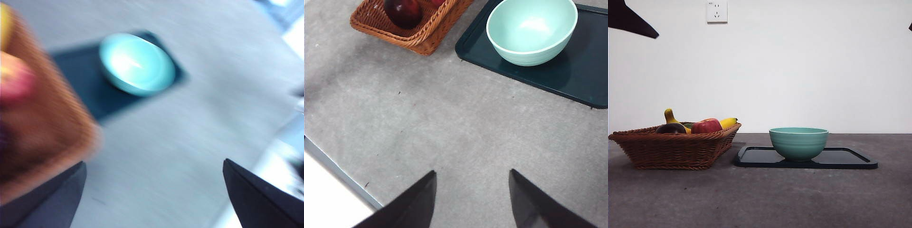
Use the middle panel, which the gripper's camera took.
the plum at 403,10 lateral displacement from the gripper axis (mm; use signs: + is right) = -122
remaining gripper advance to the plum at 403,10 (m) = 0.356
